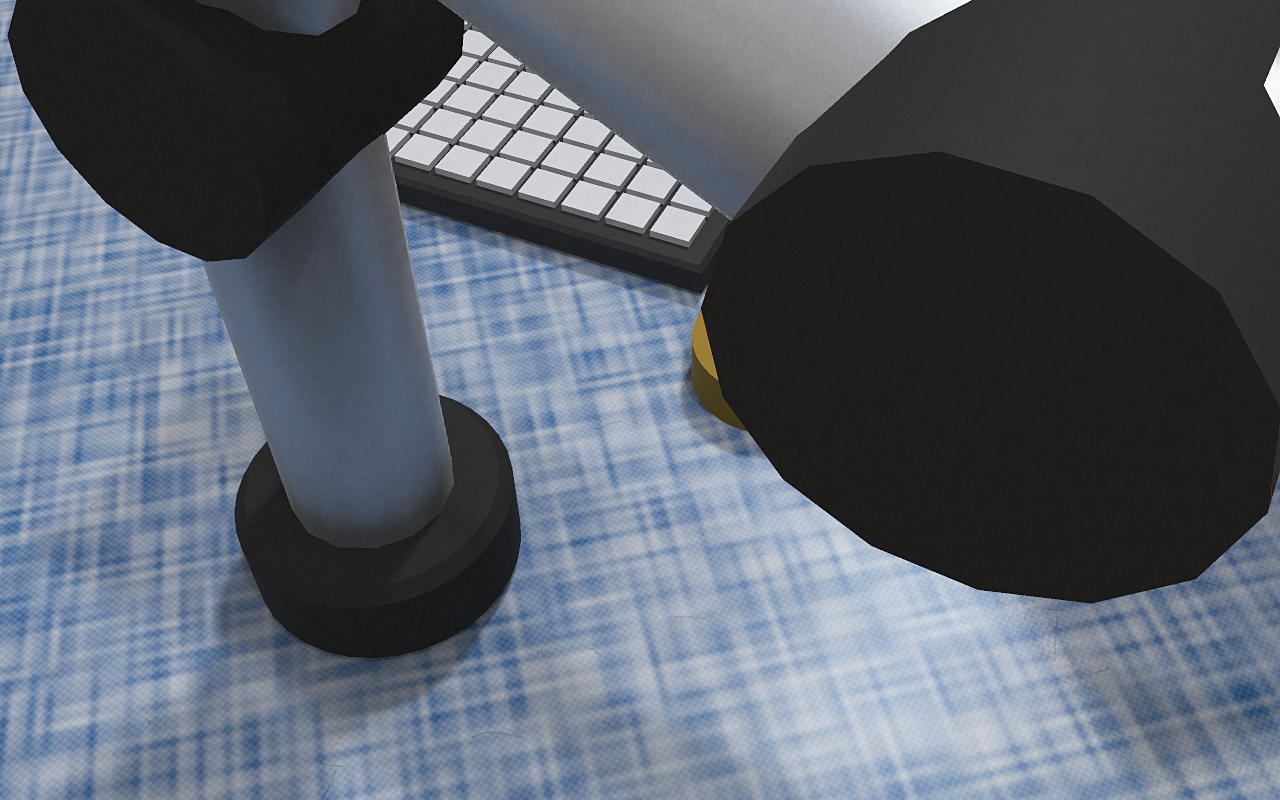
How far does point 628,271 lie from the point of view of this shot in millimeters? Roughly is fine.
499 millimetres
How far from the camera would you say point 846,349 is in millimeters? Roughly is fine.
145 millimetres
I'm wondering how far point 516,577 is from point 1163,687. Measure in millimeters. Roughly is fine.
195 millimetres
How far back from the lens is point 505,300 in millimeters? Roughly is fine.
492 millimetres
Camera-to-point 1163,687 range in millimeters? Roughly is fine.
378 millimetres
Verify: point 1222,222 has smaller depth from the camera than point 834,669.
Yes
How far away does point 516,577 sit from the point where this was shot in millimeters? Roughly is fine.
408 millimetres
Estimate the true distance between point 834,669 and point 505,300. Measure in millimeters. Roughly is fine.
193 millimetres
